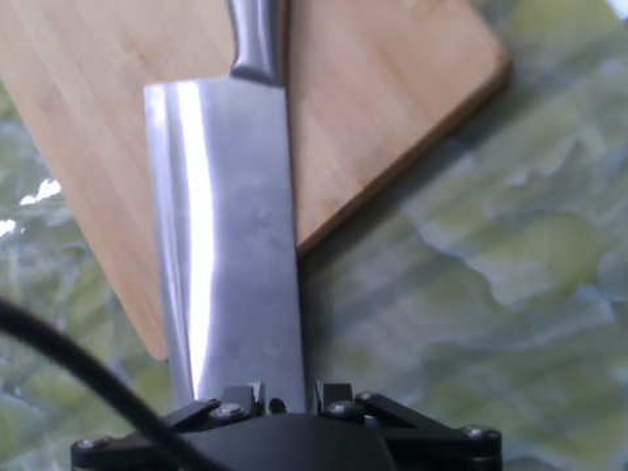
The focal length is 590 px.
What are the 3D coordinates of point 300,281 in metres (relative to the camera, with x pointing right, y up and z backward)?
(-0.007, -0.024, -0.302)

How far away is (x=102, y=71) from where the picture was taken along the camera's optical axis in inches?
13.31

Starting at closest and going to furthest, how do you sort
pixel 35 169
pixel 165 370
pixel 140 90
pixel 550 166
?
pixel 550 166 < pixel 140 90 < pixel 165 370 < pixel 35 169

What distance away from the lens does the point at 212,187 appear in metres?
0.29

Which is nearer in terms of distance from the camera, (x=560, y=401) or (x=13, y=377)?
(x=560, y=401)

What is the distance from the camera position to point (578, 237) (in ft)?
0.79

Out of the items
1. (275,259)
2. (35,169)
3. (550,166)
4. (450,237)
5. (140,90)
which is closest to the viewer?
(550,166)

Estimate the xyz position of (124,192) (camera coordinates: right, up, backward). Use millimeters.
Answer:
(-108, 24, -334)

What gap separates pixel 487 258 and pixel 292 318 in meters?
0.10

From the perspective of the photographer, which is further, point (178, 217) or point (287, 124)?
point (178, 217)

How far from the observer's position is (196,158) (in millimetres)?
292

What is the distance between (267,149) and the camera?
281mm

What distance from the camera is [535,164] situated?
24.7 centimetres

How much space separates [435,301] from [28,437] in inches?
12.21

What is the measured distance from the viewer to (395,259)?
0.910ft

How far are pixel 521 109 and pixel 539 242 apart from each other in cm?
5.6

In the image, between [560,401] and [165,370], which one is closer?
[560,401]

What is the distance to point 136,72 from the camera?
32.6cm

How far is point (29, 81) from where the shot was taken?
0.37m

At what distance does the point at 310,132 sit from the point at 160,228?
97 millimetres

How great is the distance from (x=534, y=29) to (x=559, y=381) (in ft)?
0.47

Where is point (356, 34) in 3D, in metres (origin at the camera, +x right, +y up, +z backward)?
(0.019, 0.089, -0.264)

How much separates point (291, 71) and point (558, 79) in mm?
117
